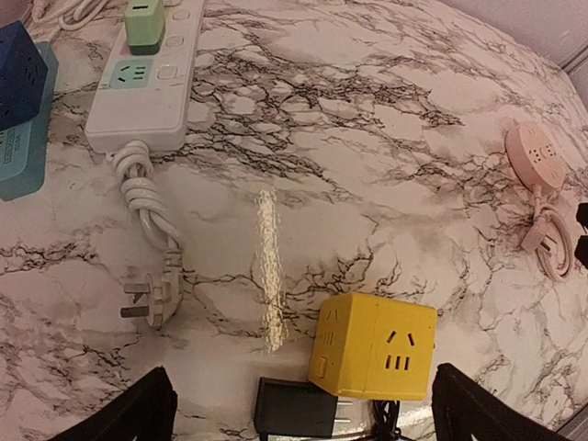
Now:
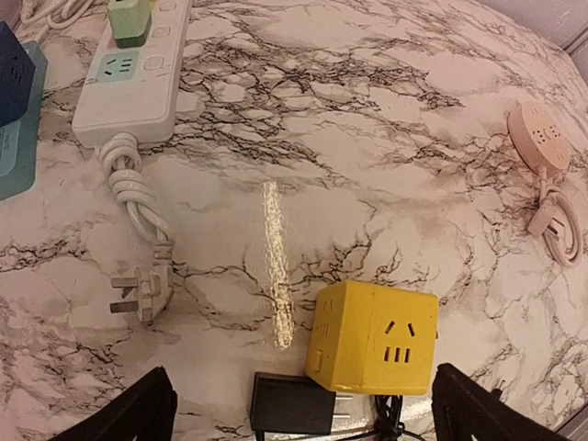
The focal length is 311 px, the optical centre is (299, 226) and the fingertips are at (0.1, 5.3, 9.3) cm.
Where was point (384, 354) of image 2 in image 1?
[385, 361]
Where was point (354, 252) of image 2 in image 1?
[356, 264]
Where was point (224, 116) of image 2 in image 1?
[234, 128]
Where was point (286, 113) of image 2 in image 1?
[294, 127]
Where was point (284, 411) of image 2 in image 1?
[288, 414]
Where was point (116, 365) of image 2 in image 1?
[123, 368]
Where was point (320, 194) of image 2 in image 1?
[325, 208]
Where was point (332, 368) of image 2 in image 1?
[337, 374]
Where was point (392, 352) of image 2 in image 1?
[393, 360]
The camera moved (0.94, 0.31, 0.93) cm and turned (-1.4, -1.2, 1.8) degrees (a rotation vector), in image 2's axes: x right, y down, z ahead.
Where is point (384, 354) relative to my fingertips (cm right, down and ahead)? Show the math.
Match in image 1: (385, 361)
Lens distortion: too large to triangulate
Depth ≈ 14.8 cm
Right of the camera ≈ 4.4 cm
Down from the camera ≈ 6.6 cm
From the fingertips = (right, down, depth) - fingertips = (4.4, 6.6, 14.8) - (0.1, 5.3, 9.3) = (4.3, 1.3, 5.5) cm
Would the fingertips close on that exact spot? no
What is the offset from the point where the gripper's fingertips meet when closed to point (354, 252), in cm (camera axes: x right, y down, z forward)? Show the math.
Match in image 1: (356, 264)
Lens distortion: small
With the camera's turn undone = (356, 264) rotated by (1.4, 1.2, -1.8) degrees = (364, 255)
Parallax in x = 364 - 354 = 10 px
Pixels from centre = 364 - 299 = 65 px
Depth = (focal length · move right - pixels from centre · move ahead) / parallax = (311 · 0.94 - 65 · 0.93) / 10 = (292.34 - 60.45) / 10 = 231.89 / 10 = 23.2 cm
Right of the camera = (x - centre x) · depth / focal length = (354 - 299) · 23.2 / 311 = 4.1 cm
Down from the camera = (y - centre y) · depth / focal length = (252 - 226) · 23.2 / 311 = 1.9 cm
From the fingertips = (right, down, depth) - fingertips = (4.1, 1.9, 23.2) - (0.1, 5.3, 9.3) = (4.0, -3.4, 13.9) cm
Would the fingertips close on that exact spot? no
